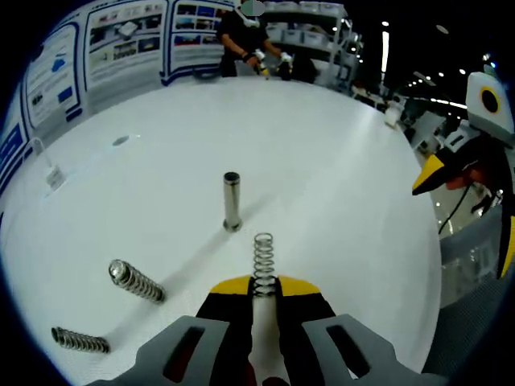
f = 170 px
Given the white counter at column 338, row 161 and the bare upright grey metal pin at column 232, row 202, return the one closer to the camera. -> The bare upright grey metal pin.
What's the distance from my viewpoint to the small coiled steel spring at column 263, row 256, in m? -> 0.135m.
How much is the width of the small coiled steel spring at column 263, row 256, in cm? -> 1.7cm.
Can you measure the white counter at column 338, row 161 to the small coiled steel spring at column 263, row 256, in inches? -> 8.4in.
